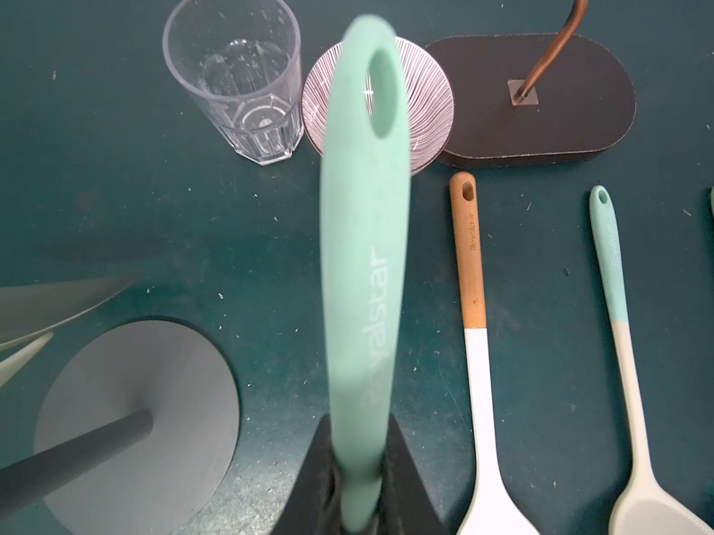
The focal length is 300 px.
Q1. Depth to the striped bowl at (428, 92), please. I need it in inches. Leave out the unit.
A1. 9.5

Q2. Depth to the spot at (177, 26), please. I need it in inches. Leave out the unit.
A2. 7.5

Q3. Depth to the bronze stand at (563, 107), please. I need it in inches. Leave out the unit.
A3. 10.9

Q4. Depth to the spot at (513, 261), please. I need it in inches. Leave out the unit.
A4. 10.5

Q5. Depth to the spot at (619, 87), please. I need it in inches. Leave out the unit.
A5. 11.3

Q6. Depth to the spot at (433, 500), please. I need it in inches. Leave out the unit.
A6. 9.0

